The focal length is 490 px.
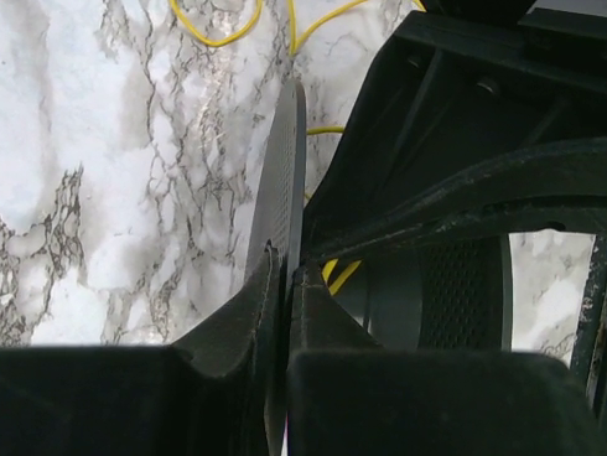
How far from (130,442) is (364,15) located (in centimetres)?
35.2

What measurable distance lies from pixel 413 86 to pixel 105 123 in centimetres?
22.5

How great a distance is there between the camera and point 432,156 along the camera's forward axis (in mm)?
141

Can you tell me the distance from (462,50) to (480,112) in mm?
18

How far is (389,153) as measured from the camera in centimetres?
15.4

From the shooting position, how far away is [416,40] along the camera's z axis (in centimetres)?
14.2

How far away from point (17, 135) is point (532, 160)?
0.995 ft

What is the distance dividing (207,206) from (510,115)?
8.98 inches

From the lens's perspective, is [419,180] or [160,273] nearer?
[419,180]

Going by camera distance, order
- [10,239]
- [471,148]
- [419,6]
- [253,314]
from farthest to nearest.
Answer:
[419,6]
[10,239]
[471,148]
[253,314]

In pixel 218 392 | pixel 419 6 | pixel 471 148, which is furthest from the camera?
pixel 419 6

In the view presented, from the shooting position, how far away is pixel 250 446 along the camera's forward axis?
6.2 centimetres

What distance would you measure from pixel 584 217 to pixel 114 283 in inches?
10.76

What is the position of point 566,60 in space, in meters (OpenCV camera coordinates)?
(0.059, -0.038, 0.106)

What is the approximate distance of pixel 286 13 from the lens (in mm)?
328

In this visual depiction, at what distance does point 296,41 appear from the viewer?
33.0cm

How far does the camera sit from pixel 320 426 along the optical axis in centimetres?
3.2

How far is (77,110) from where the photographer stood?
30.6cm

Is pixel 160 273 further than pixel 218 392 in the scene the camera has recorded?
Yes

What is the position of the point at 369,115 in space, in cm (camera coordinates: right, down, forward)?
(2.2, -3.7, 15.9)

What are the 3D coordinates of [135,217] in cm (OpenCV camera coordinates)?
(-10.8, -0.7, 31.4)

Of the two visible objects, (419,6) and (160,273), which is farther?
(419,6)

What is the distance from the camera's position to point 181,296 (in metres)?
0.32
